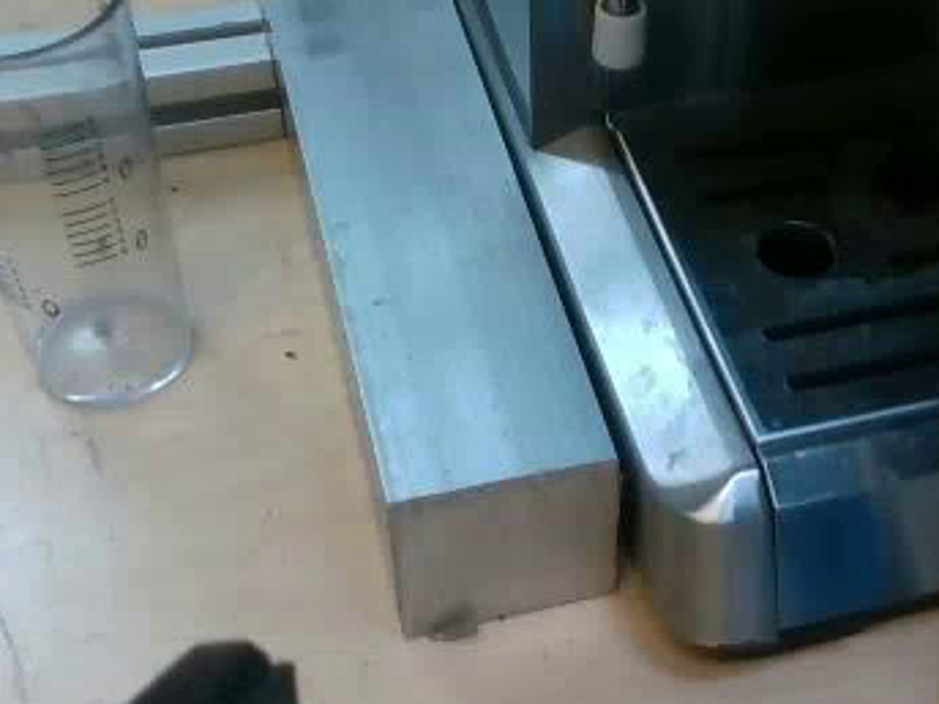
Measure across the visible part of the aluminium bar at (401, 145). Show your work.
Actual size ≈ 5.0 cm
Endpoints: (304, 168), (495, 124)
Size in the image = sqrt((495 - 304)^2 + (168 - 124)^2) = 196 px
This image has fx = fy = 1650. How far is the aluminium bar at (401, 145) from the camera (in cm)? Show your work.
Distance from the camera = focal length * actual size / size in the image = 1650 * 5.0 / 196 = 42.1 cm
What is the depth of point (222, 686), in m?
0.105
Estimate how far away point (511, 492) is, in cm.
35.5
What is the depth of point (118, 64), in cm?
36.5
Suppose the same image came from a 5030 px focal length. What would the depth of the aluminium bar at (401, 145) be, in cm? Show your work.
Distance from the camera = focal length * actual size / size in the image = 5030 * 5.0 / 196 = 128.3 cm
